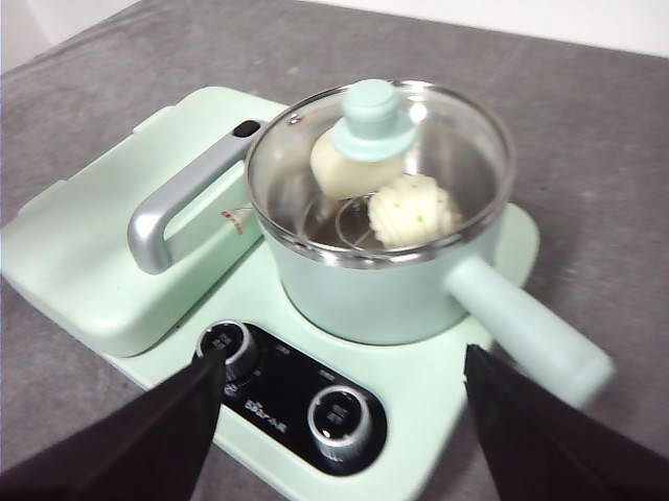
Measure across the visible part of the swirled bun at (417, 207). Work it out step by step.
Actual size ≈ 5.1 cm
Edges: (374, 233), (445, 191)
Size in pixels = √((445 − 374)² + (233 − 191)²) = 82 px
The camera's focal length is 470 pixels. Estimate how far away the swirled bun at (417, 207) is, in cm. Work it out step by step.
Distance from the camera = focal length × actual size ÷ size in pixels = 470 × 5.1 ÷ 82 = 29.2 cm
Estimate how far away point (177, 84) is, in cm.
66.2
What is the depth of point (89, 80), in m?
0.694
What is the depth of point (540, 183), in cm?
45.6
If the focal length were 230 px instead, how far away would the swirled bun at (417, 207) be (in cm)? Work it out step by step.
Distance from the camera = focal length × actual size ÷ size in pixels = 230 × 5.1 ÷ 82 = 14.3 cm
